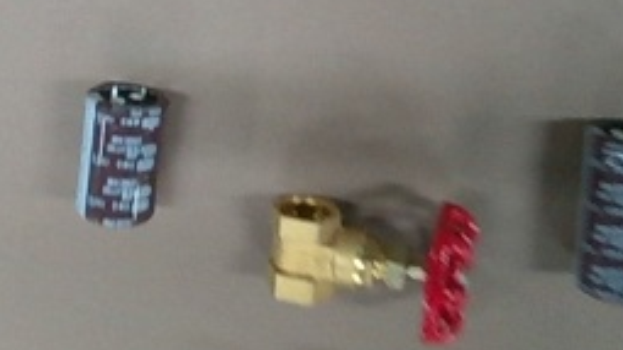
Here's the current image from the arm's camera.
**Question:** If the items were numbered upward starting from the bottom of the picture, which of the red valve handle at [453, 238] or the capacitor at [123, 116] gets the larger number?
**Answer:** the capacitor

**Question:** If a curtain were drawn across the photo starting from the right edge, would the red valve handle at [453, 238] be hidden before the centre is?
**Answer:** yes

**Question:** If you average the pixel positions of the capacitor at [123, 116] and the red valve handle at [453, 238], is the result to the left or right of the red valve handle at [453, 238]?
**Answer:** left

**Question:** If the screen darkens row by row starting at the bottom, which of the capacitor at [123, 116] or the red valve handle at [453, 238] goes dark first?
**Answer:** the red valve handle

